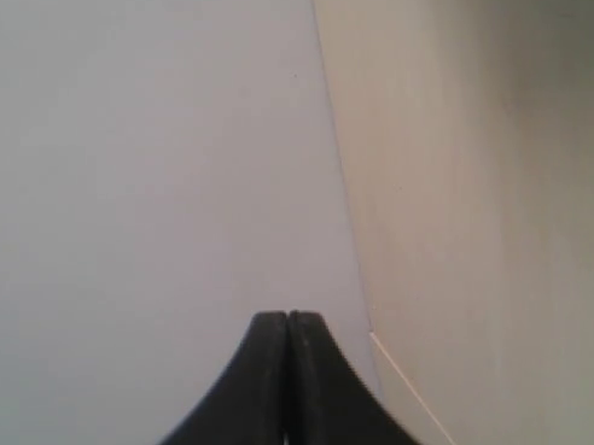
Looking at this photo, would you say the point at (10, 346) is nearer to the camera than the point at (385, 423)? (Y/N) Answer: N.
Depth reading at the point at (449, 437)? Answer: 22.6 in.
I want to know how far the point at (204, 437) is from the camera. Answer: 2.9 in.
